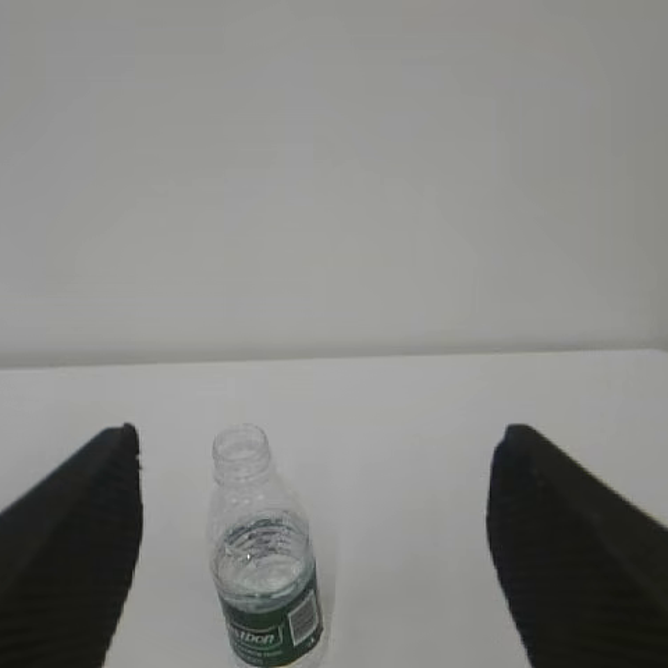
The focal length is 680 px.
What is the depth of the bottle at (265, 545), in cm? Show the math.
Actual size ≈ 5.5 cm
Endpoints: (211, 555), (311, 538)
Size in pixels = √((311 − 211)² + (555 − 538)²) = 101 px
Distance from the camera = focal length × actual size / size in pixels = 680 × 5.5 / 101 = 37.0 cm
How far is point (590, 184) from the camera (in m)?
0.589
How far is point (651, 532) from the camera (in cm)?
8.2
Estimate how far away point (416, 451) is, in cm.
57.3
